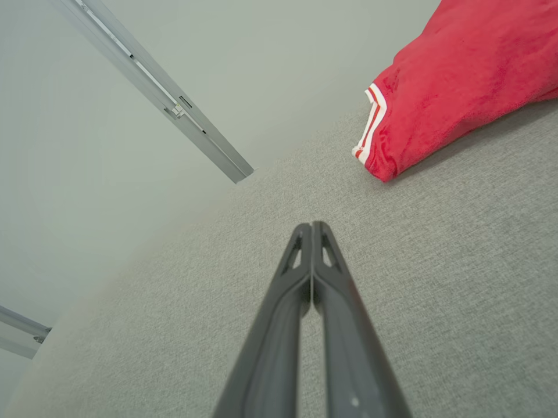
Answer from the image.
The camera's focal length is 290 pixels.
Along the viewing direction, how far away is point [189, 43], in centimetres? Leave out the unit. 64.9
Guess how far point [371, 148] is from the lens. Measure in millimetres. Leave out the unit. 243
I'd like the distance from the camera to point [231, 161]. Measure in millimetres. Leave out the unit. 821
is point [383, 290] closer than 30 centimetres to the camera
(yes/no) Yes
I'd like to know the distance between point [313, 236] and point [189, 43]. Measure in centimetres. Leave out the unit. 70.4
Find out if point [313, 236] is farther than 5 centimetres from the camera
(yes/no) Yes
